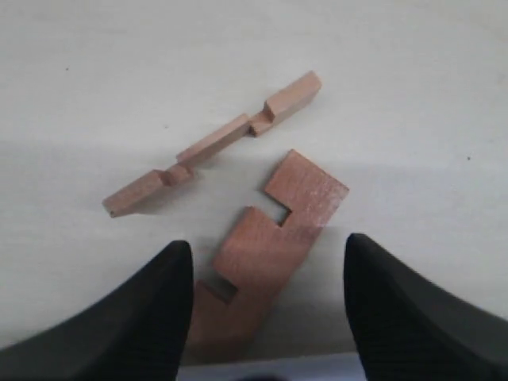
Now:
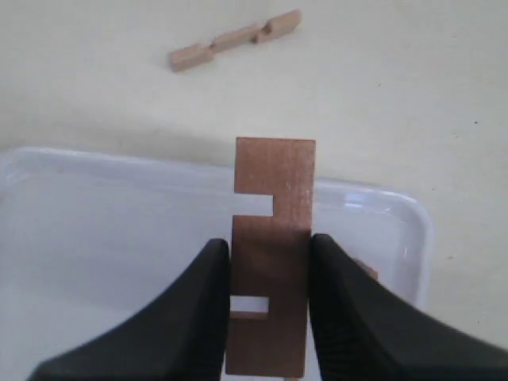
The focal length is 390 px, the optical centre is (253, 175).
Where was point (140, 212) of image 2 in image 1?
out of view
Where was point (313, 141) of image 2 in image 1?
moved
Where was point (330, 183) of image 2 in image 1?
hidden
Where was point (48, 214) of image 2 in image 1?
out of view
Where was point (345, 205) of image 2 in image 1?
hidden
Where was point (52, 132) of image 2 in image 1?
out of view
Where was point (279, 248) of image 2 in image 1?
moved
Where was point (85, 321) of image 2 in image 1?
out of view
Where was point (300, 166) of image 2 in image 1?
moved
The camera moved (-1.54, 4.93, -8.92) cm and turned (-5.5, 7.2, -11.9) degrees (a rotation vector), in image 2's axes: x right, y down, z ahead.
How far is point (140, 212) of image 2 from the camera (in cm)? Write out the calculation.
Match in image 1: out of view, so can't triangulate
Depth ≈ 22.4 cm
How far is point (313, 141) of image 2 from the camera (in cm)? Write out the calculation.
Match in image 1: it moved, so can't triangulate
Depth ≈ 12.4 cm
